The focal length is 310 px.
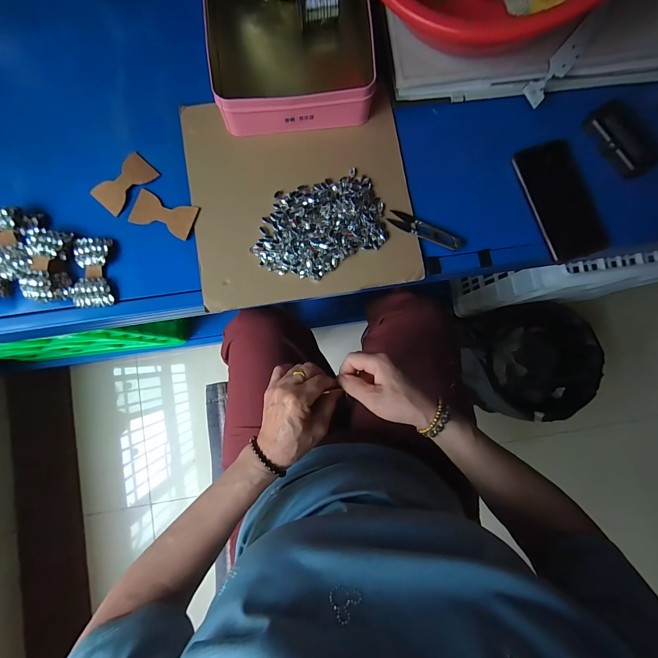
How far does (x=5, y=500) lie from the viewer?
3.158 feet

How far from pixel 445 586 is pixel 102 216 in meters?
0.528

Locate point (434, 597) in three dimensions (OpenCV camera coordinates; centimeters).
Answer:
(6.7, 16.9, 19.4)

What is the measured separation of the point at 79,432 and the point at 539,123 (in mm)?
1417

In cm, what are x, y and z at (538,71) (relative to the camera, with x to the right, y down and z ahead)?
(27.6, -34.0, 40.6)

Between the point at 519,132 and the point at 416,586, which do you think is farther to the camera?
the point at 519,132

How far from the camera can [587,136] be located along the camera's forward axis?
1.388ft

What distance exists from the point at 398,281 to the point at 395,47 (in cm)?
30.7

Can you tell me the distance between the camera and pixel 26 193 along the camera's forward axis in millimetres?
409

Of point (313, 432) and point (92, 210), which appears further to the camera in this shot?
point (92, 210)

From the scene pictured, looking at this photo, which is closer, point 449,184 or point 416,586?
point 416,586

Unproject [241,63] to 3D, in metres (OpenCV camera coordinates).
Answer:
(-0.140, -0.426, 0.494)

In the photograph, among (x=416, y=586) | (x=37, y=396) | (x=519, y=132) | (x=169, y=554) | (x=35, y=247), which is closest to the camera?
(x=416, y=586)

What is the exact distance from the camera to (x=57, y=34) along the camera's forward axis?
439 mm

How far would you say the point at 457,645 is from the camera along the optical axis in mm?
172

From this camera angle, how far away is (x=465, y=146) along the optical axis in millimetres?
435

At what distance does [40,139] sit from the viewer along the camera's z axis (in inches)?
16.38

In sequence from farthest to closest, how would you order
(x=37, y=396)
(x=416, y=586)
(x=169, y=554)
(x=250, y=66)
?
(x=37, y=396)
(x=250, y=66)
(x=169, y=554)
(x=416, y=586)

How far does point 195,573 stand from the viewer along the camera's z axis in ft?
0.944

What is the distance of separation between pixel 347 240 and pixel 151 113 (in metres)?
0.325

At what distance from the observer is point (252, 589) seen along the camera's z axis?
20.3 centimetres

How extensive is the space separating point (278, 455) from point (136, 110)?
49.4 cm

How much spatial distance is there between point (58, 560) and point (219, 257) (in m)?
1.215
